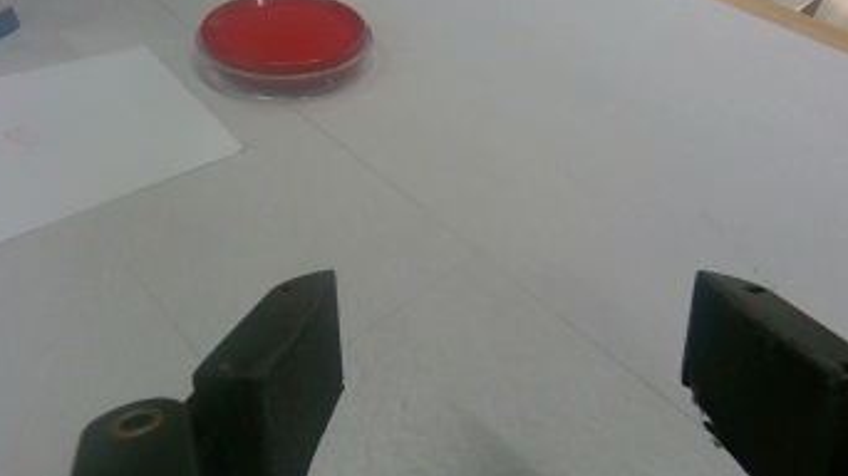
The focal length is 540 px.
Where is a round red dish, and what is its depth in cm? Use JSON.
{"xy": [286, 40], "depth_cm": 24.7}
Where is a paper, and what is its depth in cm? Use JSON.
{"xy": [65, 135], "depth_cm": 20.9}
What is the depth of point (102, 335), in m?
0.154
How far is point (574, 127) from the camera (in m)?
0.249
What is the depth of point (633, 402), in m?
0.157
